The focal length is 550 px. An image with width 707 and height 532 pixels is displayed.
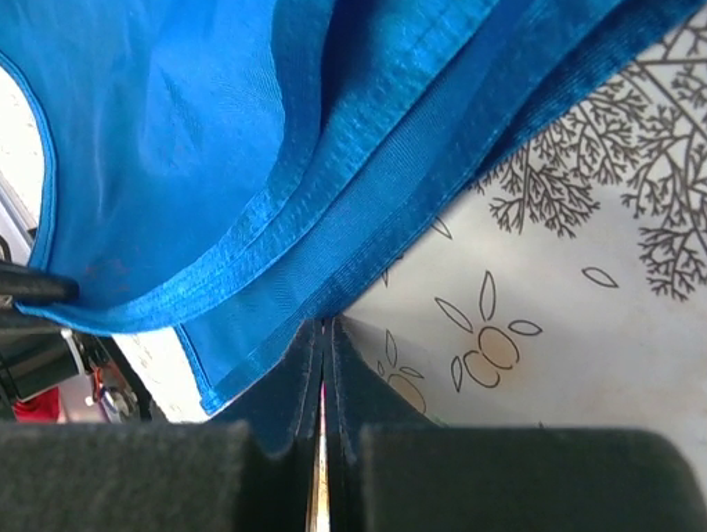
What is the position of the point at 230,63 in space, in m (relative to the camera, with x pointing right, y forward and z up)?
(-0.031, 0.136, 0.051)

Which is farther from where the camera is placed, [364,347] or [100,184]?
[100,184]

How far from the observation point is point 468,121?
95 millimetres

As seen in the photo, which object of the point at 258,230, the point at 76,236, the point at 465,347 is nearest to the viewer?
the point at 465,347

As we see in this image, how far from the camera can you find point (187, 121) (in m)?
0.161

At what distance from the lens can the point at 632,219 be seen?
0.082 metres

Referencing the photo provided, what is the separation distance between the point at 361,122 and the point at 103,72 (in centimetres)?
13.9

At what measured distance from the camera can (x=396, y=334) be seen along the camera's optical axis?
0.439 feet

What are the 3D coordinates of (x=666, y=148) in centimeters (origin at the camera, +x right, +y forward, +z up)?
(4.3, 7.6, 1.6)

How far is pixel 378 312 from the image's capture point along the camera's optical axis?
0.136 meters

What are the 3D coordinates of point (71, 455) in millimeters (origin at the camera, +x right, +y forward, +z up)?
(-17, 32, -12)

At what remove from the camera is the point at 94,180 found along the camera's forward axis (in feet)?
0.718

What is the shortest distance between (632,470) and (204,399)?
0.225 metres

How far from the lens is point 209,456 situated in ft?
0.107

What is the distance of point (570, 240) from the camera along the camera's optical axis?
0.091 metres

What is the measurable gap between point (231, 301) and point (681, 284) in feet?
0.442

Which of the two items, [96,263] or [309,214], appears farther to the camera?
[96,263]

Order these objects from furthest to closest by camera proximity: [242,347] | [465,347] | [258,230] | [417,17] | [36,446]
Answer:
1. [242,347]
2. [258,230]
3. [465,347]
4. [417,17]
5. [36,446]

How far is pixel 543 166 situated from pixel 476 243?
0.069 feet

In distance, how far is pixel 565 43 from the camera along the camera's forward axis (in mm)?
78

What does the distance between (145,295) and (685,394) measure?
15.0 cm

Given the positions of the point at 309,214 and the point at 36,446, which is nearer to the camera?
the point at 36,446

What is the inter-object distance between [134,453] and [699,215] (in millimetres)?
77
